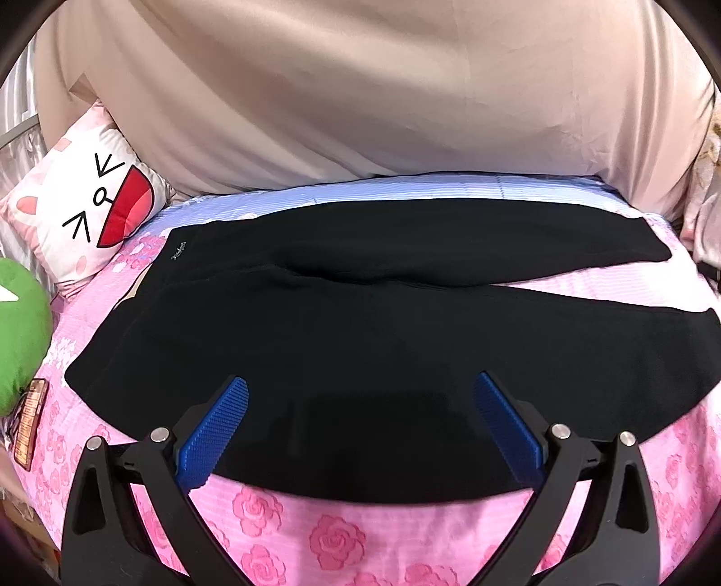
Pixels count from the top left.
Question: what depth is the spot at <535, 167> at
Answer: 15.0 in

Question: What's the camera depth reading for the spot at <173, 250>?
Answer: 14.3 in

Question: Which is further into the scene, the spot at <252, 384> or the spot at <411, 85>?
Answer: The spot at <411, 85>

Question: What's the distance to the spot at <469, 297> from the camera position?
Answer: 9.5 in

